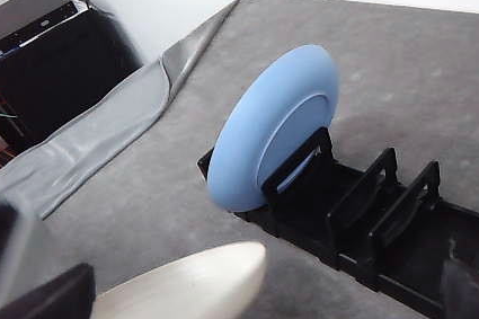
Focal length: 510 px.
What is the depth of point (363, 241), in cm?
50.1
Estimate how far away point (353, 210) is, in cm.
50.0
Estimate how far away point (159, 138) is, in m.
0.800
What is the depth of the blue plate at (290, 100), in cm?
50.7
